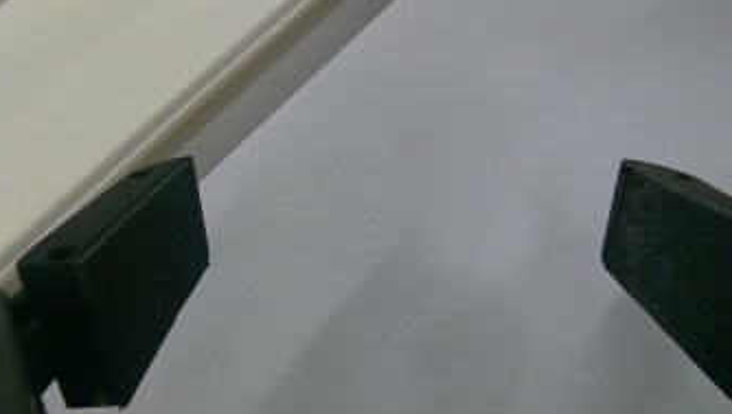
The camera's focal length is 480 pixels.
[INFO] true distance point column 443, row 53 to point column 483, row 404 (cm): 12.0
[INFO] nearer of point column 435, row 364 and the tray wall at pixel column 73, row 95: point column 435, row 364
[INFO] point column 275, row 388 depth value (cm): 13.1
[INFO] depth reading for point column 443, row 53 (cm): 17.4
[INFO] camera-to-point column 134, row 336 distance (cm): 7.6
